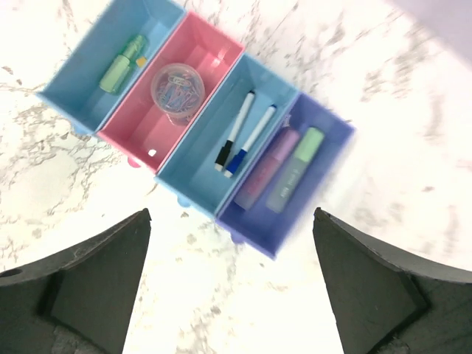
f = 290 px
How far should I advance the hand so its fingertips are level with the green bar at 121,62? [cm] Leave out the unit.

26.0

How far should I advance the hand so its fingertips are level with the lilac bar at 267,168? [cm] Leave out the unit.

16.1

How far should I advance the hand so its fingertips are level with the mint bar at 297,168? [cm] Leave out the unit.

16.2

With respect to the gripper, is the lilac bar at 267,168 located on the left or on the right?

right

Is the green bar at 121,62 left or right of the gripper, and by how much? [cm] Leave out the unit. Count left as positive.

13.6

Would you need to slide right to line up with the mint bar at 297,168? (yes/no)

yes

